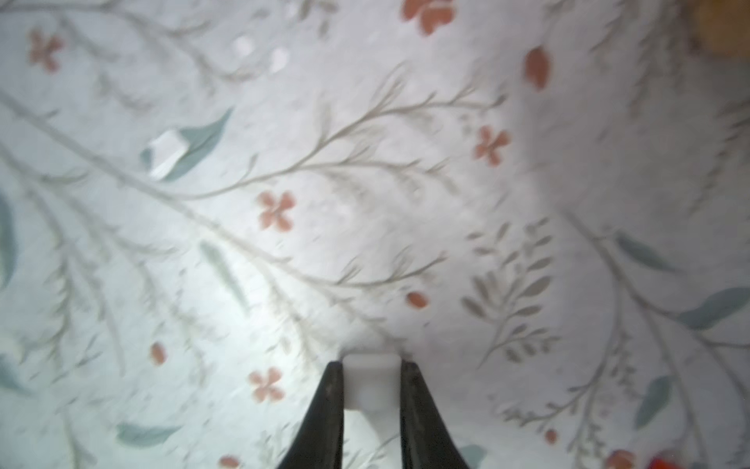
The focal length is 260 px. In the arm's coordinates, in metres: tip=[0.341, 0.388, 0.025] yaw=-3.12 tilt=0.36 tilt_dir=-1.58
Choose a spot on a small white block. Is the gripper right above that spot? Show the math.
Small white block: at (369, 378)
Spot straight below the gripper: (373, 379)
Offset right in the image ≈ -0.001 m
Offset up in the image ≈ 0.001 m
Image right, in the arm's axes = (cos(yaw), sin(yaw)) = (cos(-3.12), sin(-3.12)) = (-1.000, -0.022)
Image up, in the arm's axes = (-sin(yaw), cos(yaw)) = (0.022, -1.000)
Move = offset right × image right + offset up × image up = -0.001 × (-1.000, -0.022) + 0.001 × (0.022, -1.000) = (0.001, -0.001) m
Goal = tip + move = (0.341, 0.388) + (0.001, -0.001) = (0.342, 0.387) m
Length of the move = √(0.001² + (-0.001)²) = 0.001 m
Lined up (within 0.02 m)? 0.001 < 0.02, so yes
